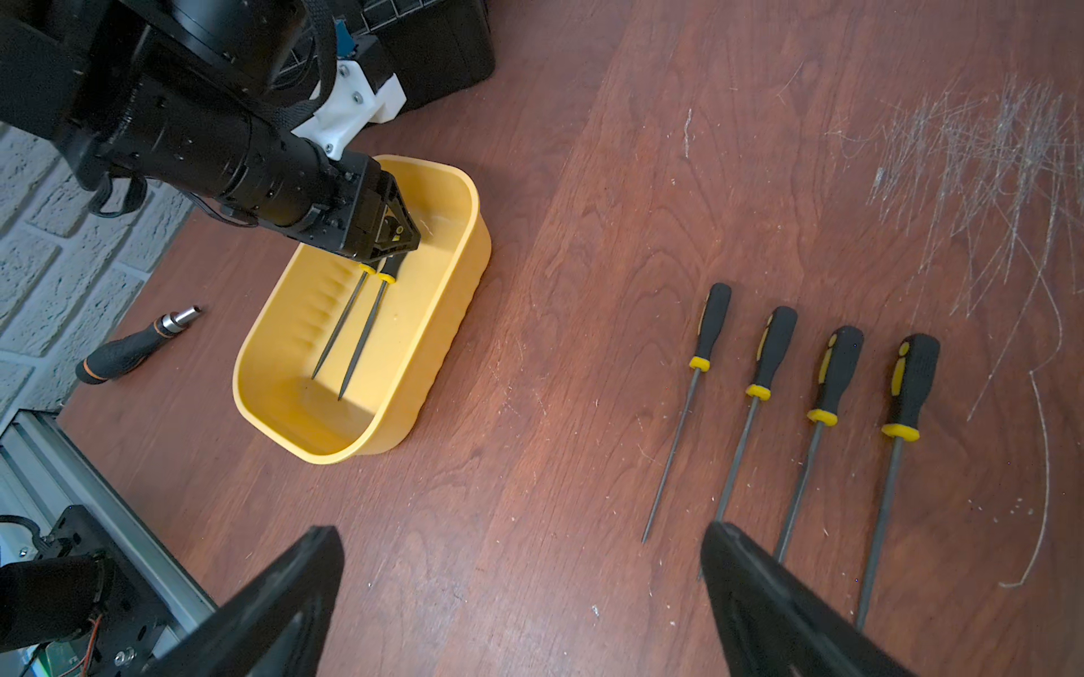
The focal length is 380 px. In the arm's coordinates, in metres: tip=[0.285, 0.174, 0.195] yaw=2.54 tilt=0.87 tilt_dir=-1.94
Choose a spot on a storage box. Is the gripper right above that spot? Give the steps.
Storage box: pixel (451, 329)
Where the gripper would land: (599, 514)
Gap right in the picture ≈ -0.115 m
Gap up in the picture ≈ 0.134 m
Picture right, in the arm's axes = (cos(yaw), sin(yaw)) = (cos(2.54), sin(2.54)) = (-0.824, 0.566)
Picture up, in the arm's axes = (-sin(yaw), cos(yaw)) = (-0.566, -0.824)
Move = gap right × picture right + gap up × picture up = -0.115 × (-0.824, 0.566) + 0.134 × (-0.566, -0.824) = (0.019, -0.176) m
Goal = tip + move = (0.285, 0.174) + (0.019, -0.176) = (0.304, -0.002) m
Length of the move = √(0.019² + (-0.176)²) = 0.177 m
Lined up (within 0.02 m)? 0.177 ≥ 0.02, so no
